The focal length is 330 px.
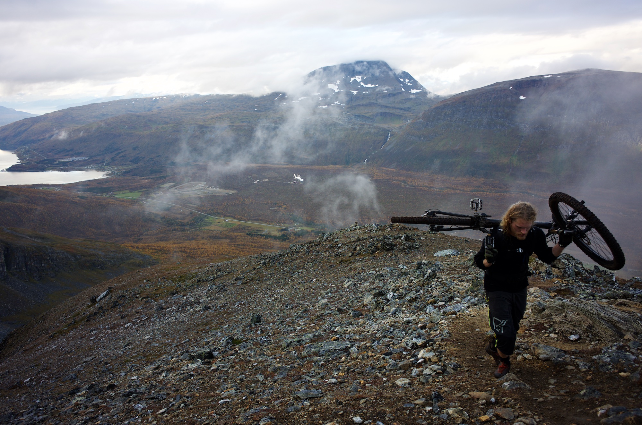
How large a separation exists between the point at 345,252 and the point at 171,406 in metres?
15.3

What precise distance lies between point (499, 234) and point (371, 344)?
17.1ft

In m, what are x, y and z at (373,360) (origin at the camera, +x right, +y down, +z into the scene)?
(1.38, 3.85, 8.68)

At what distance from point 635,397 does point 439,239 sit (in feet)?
55.5

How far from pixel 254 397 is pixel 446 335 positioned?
5.16 meters

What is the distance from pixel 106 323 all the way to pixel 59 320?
10597mm

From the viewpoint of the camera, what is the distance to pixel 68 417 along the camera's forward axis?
9984 mm

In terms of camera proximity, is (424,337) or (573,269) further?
(573,269)

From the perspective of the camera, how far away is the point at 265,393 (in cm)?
823

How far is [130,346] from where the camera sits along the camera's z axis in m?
17.7

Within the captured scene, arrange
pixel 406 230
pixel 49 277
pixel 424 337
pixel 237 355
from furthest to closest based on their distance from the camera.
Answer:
pixel 49 277
pixel 406 230
pixel 237 355
pixel 424 337

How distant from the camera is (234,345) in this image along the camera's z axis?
13.0 m

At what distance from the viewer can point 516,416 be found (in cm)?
523

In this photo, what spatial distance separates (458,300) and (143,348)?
1505cm

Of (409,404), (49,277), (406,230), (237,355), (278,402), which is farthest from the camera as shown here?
(49,277)

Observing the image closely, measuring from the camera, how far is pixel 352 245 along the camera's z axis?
77.1 ft

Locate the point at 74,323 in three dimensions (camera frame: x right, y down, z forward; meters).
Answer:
(-20.04, 9.02, 27.14)

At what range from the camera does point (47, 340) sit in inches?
1006

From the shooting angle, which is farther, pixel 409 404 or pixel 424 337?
pixel 424 337

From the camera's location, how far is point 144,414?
8.71 m

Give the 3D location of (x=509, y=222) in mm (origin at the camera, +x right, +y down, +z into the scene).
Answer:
(3525, 180, 6219)

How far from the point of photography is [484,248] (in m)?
6.29

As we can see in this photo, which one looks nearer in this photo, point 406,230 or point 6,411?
point 6,411
